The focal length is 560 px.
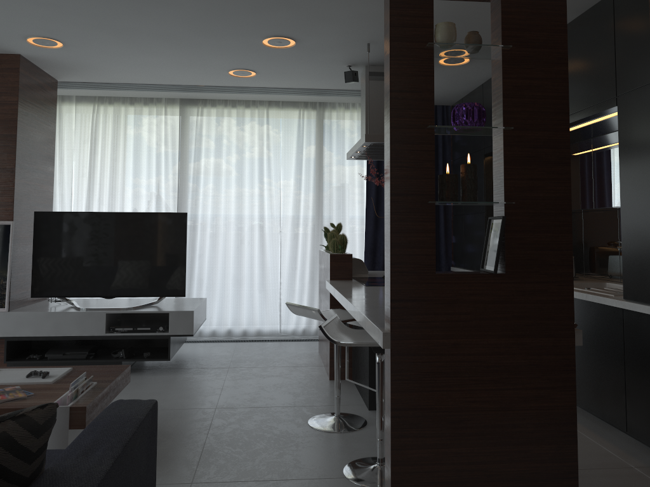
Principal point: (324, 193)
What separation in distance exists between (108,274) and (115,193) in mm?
1582

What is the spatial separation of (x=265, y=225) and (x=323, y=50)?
2338 mm

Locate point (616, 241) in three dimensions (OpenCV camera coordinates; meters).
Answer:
(2.25, 0.37, 4.32)

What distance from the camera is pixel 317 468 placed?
269 cm

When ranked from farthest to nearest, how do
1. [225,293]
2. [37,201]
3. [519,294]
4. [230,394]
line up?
[225,293]
[37,201]
[230,394]
[519,294]

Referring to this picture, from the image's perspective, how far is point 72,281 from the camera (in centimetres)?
458

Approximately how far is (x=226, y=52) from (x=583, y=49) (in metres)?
2.59

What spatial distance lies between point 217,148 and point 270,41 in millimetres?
2114

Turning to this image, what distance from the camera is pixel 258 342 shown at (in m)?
5.75

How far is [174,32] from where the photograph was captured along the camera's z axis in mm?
4011

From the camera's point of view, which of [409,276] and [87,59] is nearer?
[409,276]

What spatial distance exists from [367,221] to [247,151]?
59.8 inches

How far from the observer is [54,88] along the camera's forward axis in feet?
17.2

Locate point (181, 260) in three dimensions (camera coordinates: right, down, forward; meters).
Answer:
(-1.19, 0.56, 4.67)

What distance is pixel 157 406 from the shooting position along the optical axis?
2.12 meters

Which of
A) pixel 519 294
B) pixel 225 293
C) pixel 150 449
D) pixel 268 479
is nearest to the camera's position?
pixel 150 449

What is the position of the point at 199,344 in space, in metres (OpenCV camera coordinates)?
(-1.26, 1.51, 5.61)

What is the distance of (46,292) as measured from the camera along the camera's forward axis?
4.55m

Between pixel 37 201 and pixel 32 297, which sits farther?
pixel 37 201

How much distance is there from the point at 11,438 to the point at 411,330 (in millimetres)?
1325

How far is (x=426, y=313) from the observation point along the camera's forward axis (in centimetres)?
212

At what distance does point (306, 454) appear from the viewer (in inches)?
112

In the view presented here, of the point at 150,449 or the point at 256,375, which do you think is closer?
the point at 150,449
